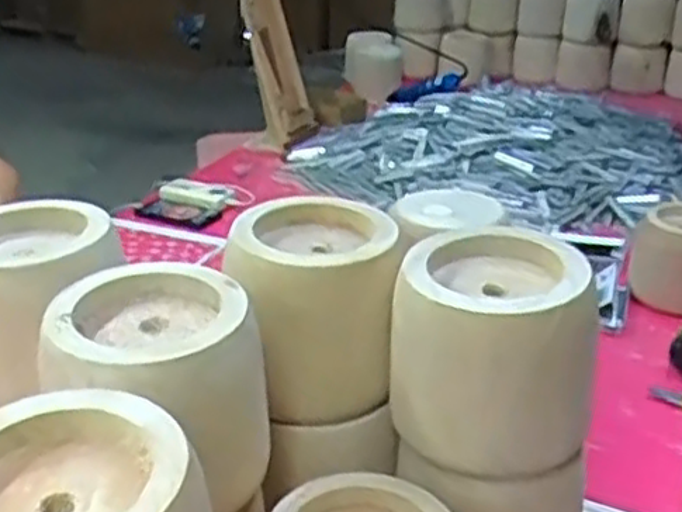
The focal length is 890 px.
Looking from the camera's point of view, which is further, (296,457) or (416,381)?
(296,457)

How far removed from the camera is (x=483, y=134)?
67.35 inches

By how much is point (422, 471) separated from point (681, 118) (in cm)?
163.1

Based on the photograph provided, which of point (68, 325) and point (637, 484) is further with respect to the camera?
point (637, 484)

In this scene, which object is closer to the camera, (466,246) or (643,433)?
(466,246)

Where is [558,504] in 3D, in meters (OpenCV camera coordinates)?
(0.151, 0.172, 0.621)

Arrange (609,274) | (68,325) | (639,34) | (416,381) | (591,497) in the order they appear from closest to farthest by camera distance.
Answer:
(68,325)
(416,381)
(591,497)
(609,274)
(639,34)

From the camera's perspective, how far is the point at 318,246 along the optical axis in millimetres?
644

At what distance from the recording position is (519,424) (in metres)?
0.573

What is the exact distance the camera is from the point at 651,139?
1.778 m

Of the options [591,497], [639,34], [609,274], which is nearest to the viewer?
[591,497]

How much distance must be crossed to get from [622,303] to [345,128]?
788 mm

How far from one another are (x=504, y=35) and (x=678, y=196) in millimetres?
684

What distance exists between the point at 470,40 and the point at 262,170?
68.9 centimetres

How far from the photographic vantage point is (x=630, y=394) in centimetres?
111.0

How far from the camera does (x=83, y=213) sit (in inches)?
25.65

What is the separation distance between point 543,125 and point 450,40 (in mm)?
506

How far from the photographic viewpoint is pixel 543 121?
1746 millimetres

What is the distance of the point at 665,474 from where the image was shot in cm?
98.6

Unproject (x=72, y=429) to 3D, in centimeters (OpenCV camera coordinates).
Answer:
(-13.7, 8.8, 44.8)

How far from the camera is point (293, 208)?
685 mm

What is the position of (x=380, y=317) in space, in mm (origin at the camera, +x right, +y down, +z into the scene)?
(27, 43, 620)

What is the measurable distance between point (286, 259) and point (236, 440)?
121 millimetres
